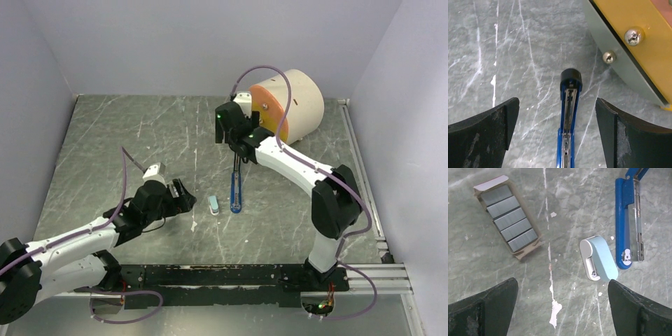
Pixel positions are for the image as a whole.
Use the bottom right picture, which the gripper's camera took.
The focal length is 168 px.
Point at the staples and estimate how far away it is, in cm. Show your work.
Location: (508, 218)
Endpoints: (489, 181), (532, 250)
Size in pixels = sqrt((532 - 489)^2 + (250 - 181)^2) = 81 px
True size ≈ 8.4 cm
Distance from the camera = focal length * true size / size in pixels = 168 * 8.4 / 81 = 17.4 cm
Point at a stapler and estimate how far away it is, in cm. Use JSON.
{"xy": [626, 226], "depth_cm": 28.2}
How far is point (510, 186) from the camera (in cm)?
18.8
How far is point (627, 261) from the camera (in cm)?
28.7
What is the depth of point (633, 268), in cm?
31.2
